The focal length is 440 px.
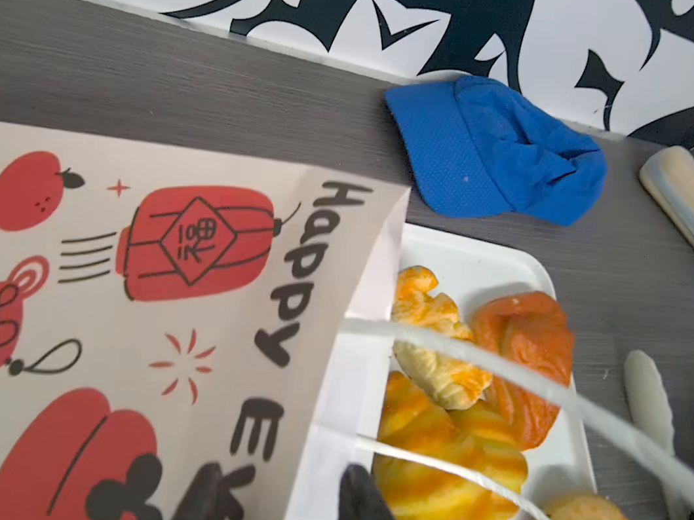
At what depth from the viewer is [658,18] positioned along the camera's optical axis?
55.6cm

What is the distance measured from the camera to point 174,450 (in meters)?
0.110

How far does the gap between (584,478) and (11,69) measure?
0.602 metres

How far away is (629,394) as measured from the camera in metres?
0.507

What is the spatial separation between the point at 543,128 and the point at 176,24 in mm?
423

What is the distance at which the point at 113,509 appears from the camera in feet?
0.353

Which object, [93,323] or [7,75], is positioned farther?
[7,75]

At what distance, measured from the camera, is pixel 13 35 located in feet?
1.093

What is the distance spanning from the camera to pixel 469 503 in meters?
0.308

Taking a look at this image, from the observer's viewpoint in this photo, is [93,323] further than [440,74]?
No

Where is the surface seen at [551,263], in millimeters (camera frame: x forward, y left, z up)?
(534, -221, -2)

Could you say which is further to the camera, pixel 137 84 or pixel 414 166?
pixel 414 166

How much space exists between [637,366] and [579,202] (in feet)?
0.556

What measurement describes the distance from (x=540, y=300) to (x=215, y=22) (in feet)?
1.421

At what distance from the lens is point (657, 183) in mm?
648

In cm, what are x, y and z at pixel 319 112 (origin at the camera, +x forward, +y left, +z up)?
(46.0, 3.2, 14.6)

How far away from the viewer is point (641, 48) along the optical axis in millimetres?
595

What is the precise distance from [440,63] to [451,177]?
175 millimetres

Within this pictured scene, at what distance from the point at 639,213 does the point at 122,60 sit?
65.5 cm

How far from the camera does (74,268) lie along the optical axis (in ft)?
0.485

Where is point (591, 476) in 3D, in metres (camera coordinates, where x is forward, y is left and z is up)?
(0.437, -0.210, -0.179)

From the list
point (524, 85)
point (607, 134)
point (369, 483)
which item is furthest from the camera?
point (607, 134)

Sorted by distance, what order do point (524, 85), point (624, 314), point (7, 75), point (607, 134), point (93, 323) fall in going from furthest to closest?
1. point (607, 134)
2. point (524, 85)
3. point (624, 314)
4. point (7, 75)
5. point (93, 323)
